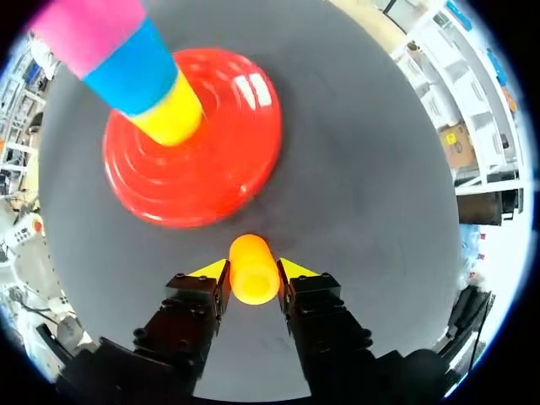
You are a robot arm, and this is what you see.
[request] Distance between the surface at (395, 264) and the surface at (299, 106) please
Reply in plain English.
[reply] distance from the surface at (395, 264) to the surface at (299, 106) is roughly 197 mm
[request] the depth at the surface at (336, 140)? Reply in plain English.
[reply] From the lens, the surface at (336, 140) is about 149 mm away.
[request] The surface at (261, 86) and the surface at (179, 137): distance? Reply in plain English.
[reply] The straight-line distance between the surface at (261, 86) and the surface at (179, 137) is 77 mm.
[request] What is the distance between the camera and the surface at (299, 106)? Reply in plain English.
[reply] In this image, the depth of the surface at (299, 106) is roughly 149 mm.
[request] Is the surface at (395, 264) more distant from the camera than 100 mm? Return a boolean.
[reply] True
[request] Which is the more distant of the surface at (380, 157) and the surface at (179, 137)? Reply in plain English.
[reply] Of the two, the surface at (380, 157) and the surface at (179, 137), the farther is the surface at (380, 157).
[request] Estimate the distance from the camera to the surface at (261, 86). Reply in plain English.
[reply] The z-distance from the camera to the surface at (261, 86) is 125 mm.
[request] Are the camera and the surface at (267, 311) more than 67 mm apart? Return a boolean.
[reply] True
